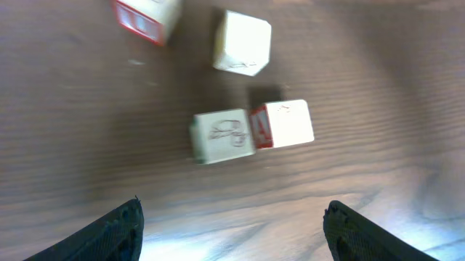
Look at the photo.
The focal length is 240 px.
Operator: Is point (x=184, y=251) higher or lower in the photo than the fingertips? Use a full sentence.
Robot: In the photo, point (x=184, y=251) appears lower than the fingertips.
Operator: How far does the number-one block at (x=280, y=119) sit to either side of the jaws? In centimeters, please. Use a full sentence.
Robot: The TCP must translate sideways to align with the number-one block at (x=280, y=119), by 3.1 centimeters right.
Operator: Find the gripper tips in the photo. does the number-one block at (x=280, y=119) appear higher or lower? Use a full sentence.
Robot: In the photo, the number-one block at (x=280, y=119) appears higher than the gripper tips.
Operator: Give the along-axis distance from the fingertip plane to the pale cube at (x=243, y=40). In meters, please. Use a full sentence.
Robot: The pale cube at (x=243, y=40) lies ahead of the gripper tips, along the gripper axis, by 0.094 meters.
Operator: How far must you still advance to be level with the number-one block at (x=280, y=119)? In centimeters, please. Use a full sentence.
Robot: Ignoring sideways offset, the number-one block at (x=280, y=119) is ahead of the fingertips along the gripper's pointing direction by 7.2 centimeters.
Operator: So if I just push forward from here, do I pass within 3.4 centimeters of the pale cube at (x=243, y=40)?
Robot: No
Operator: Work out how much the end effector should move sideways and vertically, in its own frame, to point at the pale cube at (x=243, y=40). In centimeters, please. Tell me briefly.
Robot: Move 0.7 centimeters right and 5.7 centimeters up.
